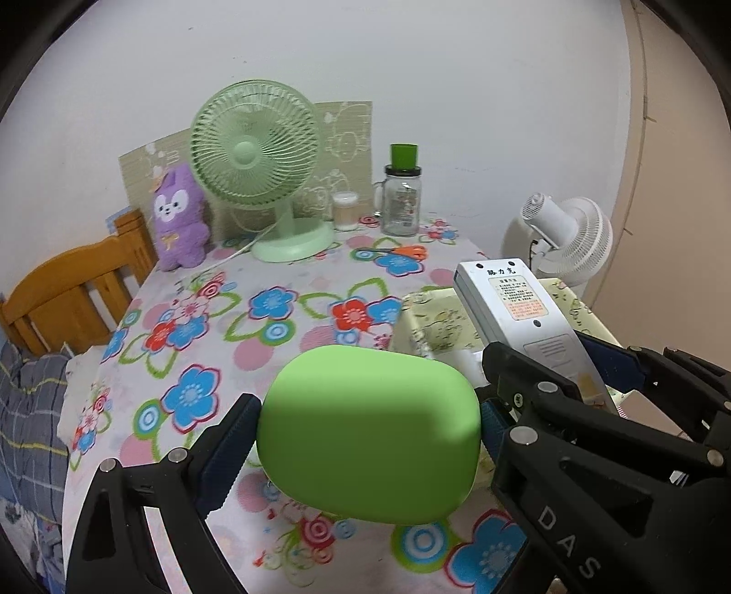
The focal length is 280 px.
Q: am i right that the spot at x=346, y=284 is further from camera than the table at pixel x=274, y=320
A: yes
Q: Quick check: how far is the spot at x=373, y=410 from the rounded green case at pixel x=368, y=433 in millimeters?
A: The segment joining the spot at x=373, y=410 and the rounded green case at pixel x=368, y=433 has a length of 10 mm.
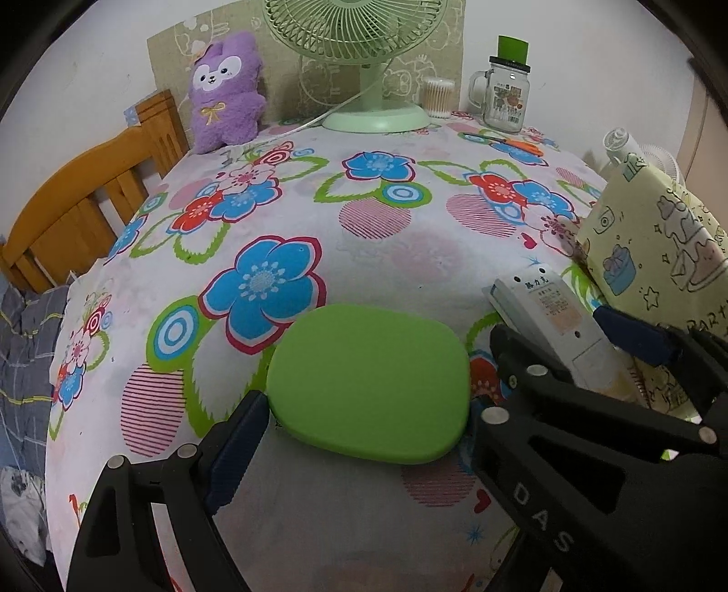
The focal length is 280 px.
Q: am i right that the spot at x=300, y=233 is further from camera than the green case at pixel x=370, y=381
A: yes
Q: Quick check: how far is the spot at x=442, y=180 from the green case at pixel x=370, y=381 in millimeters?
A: The segment joining the spot at x=442, y=180 and the green case at pixel x=370, y=381 has a length of 212 mm.
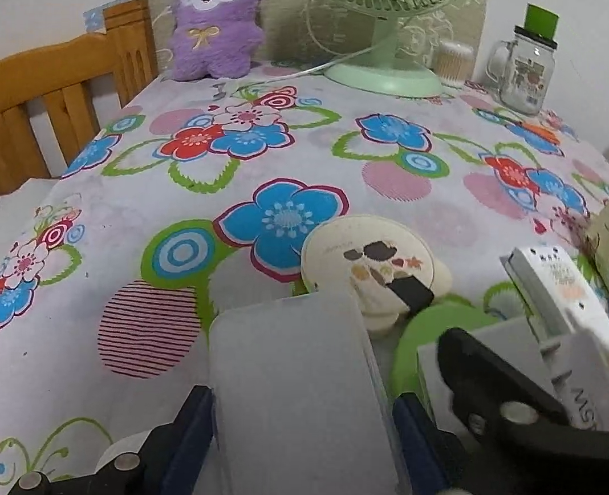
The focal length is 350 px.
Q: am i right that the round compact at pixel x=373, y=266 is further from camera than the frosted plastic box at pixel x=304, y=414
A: yes
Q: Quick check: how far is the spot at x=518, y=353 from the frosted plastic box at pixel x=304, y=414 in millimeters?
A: The segment joining the spot at x=518, y=353 and the frosted plastic box at pixel x=304, y=414 has a length of 78 mm.
